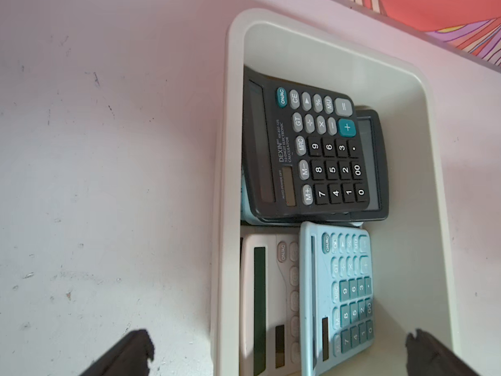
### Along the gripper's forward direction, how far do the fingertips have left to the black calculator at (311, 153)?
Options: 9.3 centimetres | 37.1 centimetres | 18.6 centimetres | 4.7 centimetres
18.6 centimetres

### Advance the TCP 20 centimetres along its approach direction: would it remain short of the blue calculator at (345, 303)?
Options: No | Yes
No

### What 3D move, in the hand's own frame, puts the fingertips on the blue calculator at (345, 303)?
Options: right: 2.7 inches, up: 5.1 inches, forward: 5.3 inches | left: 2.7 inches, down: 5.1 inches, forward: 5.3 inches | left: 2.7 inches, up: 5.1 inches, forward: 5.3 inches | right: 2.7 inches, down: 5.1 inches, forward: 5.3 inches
right: 2.7 inches, down: 5.1 inches, forward: 5.3 inches

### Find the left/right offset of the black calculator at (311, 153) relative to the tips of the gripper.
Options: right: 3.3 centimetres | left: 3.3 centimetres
right: 3.3 centimetres

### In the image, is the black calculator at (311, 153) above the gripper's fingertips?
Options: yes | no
yes

